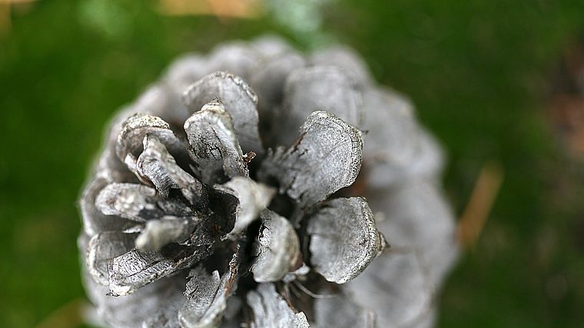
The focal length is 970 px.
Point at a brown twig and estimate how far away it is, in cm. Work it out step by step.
Position in the image: (479, 204)
Edge pixels: (462, 246), (496, 162)
Apparent size = sqrt((496 - 462)^2 + (246 - 162)^2) = 91 px
Actual size: about 1.7 cm
Depth = focal length * actual size / apparent size = 970 * 1.7 / 91 = 18.1 cm
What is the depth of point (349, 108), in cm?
13.5
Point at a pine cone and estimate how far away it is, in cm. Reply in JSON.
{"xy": [264, 232], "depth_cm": 12.2}
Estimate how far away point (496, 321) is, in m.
0.178
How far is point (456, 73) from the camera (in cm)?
17.8
